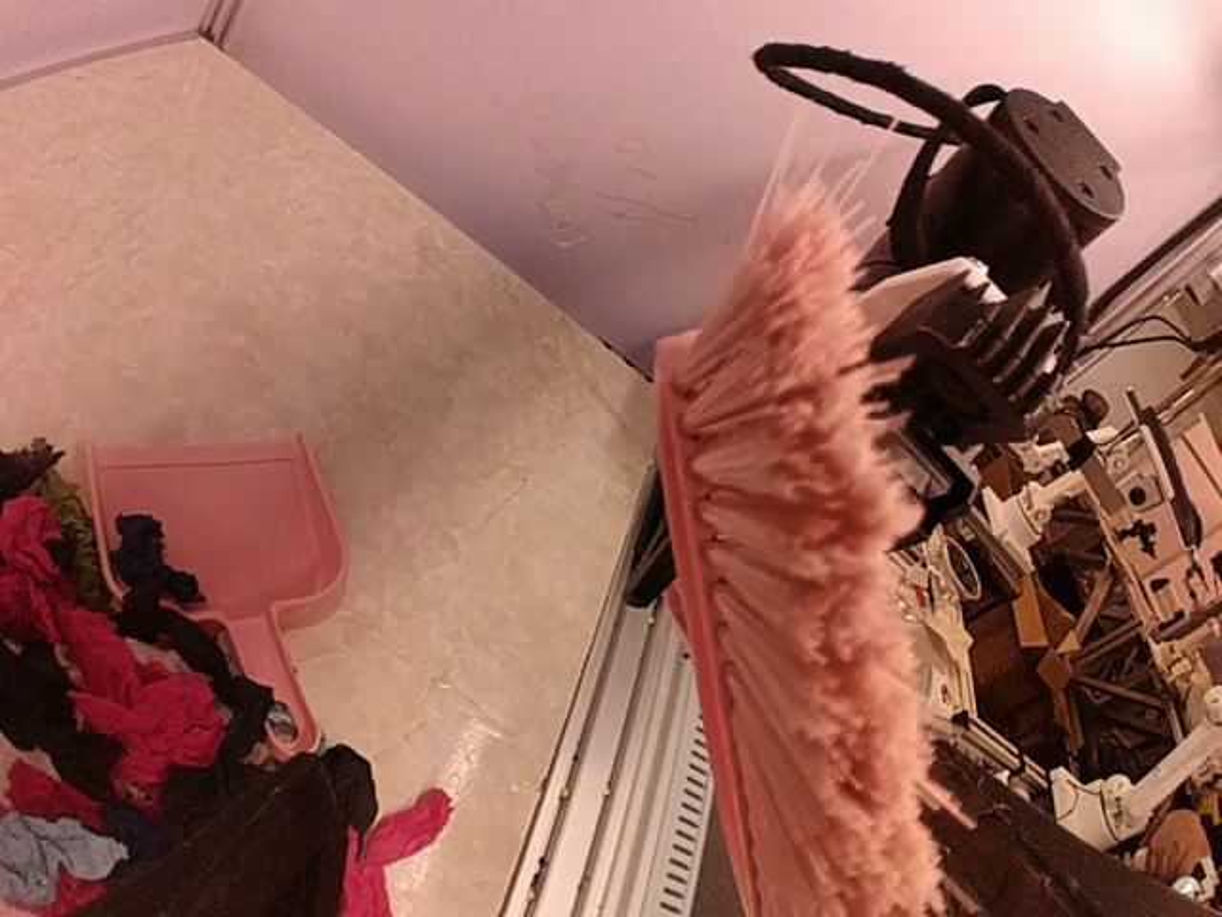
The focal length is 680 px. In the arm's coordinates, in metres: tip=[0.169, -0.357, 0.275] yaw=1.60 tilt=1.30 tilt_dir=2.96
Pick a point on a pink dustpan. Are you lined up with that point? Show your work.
Pink dustpan: at (243, 511)
Spot straight below the gripper: (284, 888)
Offset right in the image ≈ -0.072 m
Offset up in the image ≈ 0.197 m
Image right, in the arm's axes = (cos(yaw), sin(yaw)) = (cos(1.60), sin(1.60)) = (-0.029, 1.000)
Image up, in the arm's axes = (-sin(yaw), cos(yaw)) = (-1.000, -0.029)
Move = offset right × image right + offset up × image up = -0.072 × (-0.029, 1.000) + 0.197 × (-1.000, -0.029) = (-0.195, -0.078) m
Target = tip + move = (0.169, -0.357) + (-0.195, -0.078) = (-0.026, -0.435) m
Length of the move = √((-0.195)² + (-0.078)²) = 0.210 m
Lined up (within 0.02 m)? 0.210 ≥ 0.02, so no
